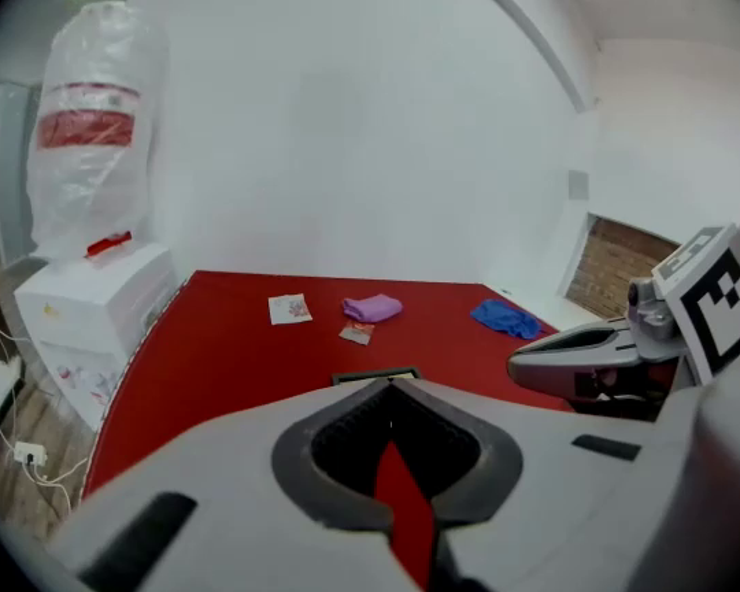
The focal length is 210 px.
Operator: Say the depth of point (378,269).
Robot: ~717 millimetres
Operator: In terms of distance from the camera, does point (363,121) exceed point (348,362)?
Robot: yes
Operator: Given 250 millimetres, is point (272,202) nearer the camera than that?
Robot: no
Operator: Estimate how far point (378,269) lies from point (306,177) in the physical scene.
Robot: ~375 millimetres
Operator: Tell me the distance between point (363,121) and point (311,200).
Robot: ~274 millimetres
Operator: What's the length of the vector from point (272,202) to point (414,174)?
Robot: ~444 millimetres
Operator: Of point (306,177) and point (414,174), which is a longer way from the camera?
Robot: point (414,174)
